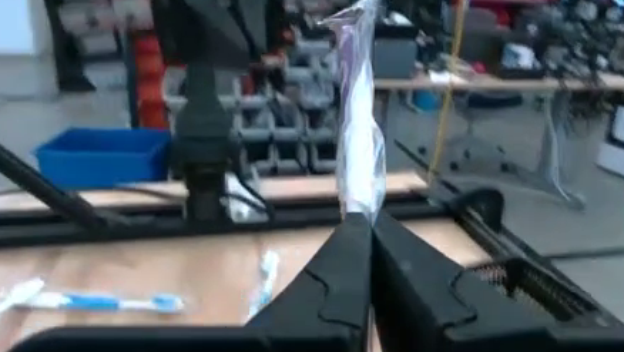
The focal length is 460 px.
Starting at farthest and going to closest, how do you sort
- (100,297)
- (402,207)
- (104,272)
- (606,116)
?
(606,116) > (402,207) > (104,272) > (100,297)

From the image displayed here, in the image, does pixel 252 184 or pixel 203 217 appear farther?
pixel 252 184

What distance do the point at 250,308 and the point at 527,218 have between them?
2.467m

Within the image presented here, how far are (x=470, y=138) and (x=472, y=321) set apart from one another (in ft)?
12.984

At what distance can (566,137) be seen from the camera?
2924 millimetres

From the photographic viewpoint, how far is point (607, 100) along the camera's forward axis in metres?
3.234

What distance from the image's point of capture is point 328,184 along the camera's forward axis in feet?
2.516

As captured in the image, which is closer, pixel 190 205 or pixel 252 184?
pixel 190 205

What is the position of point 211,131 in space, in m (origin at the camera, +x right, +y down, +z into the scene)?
(-0.127, -0.056, 0.581)

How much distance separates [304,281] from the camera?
0.233 feet

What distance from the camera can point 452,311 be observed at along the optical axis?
6.2 cm

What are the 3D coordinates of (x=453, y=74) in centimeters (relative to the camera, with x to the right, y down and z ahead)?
(70.5, -50.4, 225.2)

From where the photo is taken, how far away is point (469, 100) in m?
3.092

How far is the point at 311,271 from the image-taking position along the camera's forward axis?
0.074m

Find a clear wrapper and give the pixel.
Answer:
(356, 94)

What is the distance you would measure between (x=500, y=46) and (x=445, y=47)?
32.1 centimetres

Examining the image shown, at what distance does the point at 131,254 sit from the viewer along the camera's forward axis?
0.576 m

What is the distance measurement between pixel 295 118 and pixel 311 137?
122 mm
